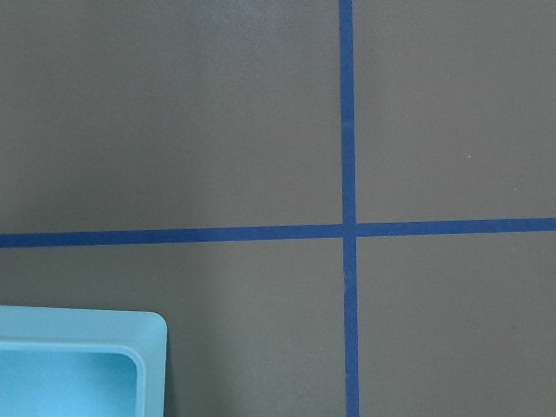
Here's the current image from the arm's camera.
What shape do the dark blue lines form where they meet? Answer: A cross
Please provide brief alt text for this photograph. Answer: Light blue bin beside crossed blue lines on a grey surface
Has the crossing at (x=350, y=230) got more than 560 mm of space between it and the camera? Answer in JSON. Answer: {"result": false}
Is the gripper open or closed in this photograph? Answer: No gripper is visible in the photograph, so its state cannot be determined.
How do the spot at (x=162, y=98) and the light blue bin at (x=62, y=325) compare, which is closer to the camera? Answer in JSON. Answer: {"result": "light blue bin"}
